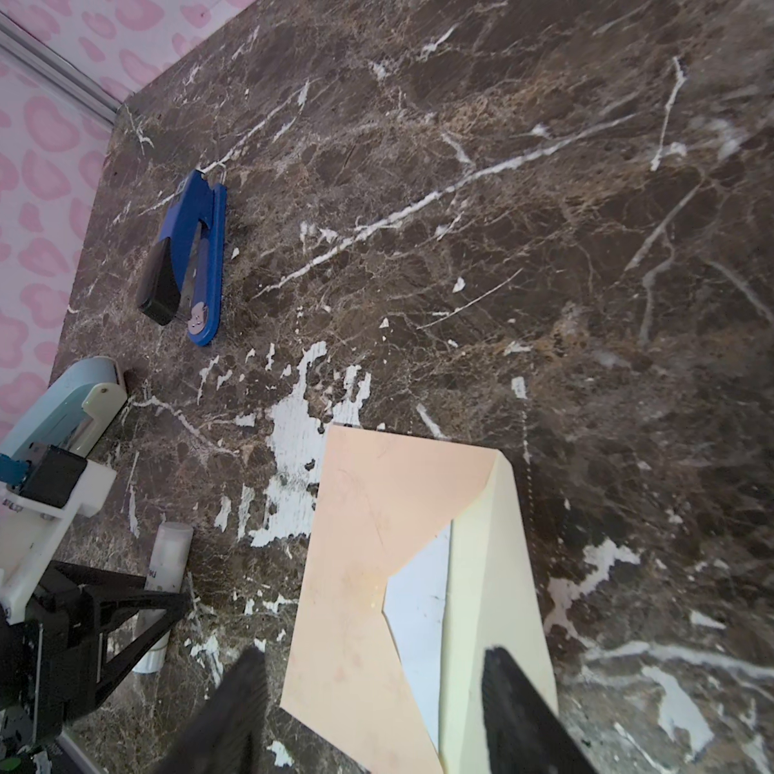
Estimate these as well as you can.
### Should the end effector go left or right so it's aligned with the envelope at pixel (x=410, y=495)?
right

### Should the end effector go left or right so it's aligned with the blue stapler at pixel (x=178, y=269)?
left

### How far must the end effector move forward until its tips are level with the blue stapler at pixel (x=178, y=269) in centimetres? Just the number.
30.4

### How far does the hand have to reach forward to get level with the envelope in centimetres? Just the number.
12.6

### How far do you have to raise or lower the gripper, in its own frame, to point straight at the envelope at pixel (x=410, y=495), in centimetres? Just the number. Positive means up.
-6.9

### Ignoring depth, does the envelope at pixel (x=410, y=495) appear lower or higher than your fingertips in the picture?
higher

